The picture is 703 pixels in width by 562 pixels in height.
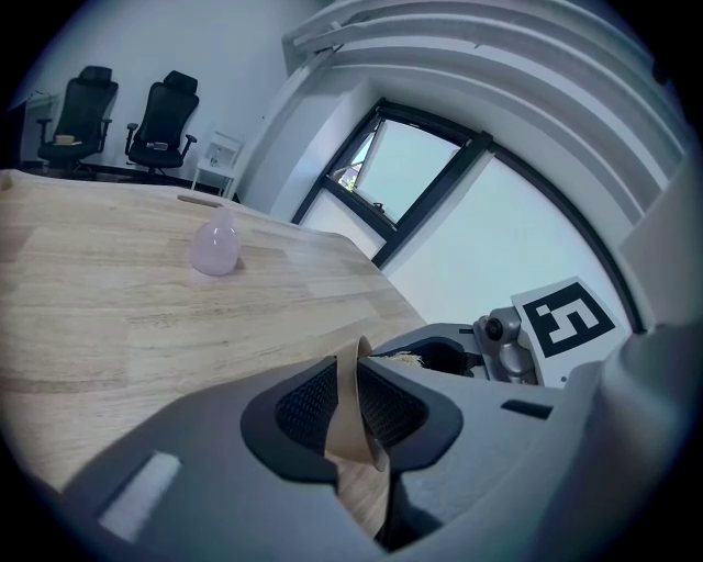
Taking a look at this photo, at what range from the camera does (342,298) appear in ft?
1.309

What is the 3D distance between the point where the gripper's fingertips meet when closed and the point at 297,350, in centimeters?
14.5

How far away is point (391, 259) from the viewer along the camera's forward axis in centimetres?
108.5

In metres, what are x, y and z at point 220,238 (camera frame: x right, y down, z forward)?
(-0.185, -0.055, 0.199)

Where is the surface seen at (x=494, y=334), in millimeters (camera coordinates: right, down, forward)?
(112, 44, 101)

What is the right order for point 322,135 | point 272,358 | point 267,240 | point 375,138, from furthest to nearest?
point 375,138, point 322,135, point 267,240, point 272,358

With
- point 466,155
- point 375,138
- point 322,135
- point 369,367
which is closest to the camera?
point 369,367

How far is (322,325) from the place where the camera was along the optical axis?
11.31 inches

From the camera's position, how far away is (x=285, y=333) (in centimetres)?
22.6

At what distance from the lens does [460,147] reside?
2.634 feet

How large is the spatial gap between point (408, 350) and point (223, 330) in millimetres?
208

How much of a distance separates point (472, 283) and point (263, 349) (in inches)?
41.82

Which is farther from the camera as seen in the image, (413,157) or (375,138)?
(375,138)

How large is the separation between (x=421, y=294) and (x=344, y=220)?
0.813 metres

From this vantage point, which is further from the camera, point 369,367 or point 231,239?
point 231,239

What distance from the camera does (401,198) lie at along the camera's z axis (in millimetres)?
1202

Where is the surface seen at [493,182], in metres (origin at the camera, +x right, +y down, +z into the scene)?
(0.867, -0.574, 0.734)

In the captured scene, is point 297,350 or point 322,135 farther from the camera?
point 322,135

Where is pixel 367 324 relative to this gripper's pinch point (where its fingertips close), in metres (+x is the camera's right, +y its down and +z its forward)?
(0.033, 0.058, 0.273)

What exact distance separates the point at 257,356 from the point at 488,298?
3.631ft

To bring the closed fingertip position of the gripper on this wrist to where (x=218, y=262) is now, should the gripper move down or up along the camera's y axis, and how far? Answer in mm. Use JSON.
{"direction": "up", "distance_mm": 75}

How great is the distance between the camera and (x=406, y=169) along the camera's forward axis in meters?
1.131

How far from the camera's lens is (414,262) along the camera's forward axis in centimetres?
103.2

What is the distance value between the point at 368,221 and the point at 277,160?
3.620ft

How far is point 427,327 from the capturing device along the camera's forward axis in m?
0.155

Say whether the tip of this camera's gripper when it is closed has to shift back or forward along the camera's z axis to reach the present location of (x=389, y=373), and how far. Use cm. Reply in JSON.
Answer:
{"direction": "back", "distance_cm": 2.8}

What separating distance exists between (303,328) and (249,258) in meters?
0.171
